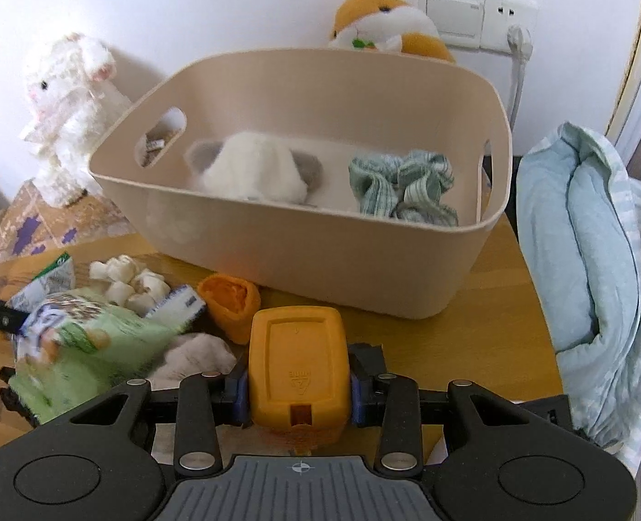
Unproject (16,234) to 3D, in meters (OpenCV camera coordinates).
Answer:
(-0.465, -0.051, 0.370)

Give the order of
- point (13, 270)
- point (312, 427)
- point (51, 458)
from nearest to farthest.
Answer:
point (51, 458)
point (312, 427)
point (13, 270)

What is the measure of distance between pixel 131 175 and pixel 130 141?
3.2cm

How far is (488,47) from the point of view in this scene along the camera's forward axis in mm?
348

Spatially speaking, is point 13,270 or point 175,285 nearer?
point 175,285

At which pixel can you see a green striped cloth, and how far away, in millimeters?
(404, 186), 200 millimeters

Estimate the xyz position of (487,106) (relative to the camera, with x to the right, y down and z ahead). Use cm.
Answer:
(13.3, -12.3, 22.9)

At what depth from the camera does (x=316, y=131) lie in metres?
0.348

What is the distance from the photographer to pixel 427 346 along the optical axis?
0.237 m

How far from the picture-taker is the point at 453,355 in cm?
23.0

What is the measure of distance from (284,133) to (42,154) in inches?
12.21

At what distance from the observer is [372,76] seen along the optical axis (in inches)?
11.08

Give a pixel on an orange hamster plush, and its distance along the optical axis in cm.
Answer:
(385,25), 27.2 cm

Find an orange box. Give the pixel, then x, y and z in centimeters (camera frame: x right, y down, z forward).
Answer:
[298, 364], at (-0.7, 3.4, 10.9)

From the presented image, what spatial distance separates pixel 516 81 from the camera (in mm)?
388

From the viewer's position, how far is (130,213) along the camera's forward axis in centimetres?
23.0

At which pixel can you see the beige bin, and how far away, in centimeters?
[349,254], 18.2 centimeters

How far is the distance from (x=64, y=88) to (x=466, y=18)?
478 mm

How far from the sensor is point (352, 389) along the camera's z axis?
0.335ft

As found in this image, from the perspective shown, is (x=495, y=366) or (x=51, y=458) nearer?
(x=51, y=458)

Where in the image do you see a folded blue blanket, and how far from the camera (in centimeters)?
(591, 282), 29.0 centimeters

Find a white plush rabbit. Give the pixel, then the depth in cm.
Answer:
(69, 112), 27.9 cm

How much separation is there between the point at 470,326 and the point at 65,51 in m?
0.491
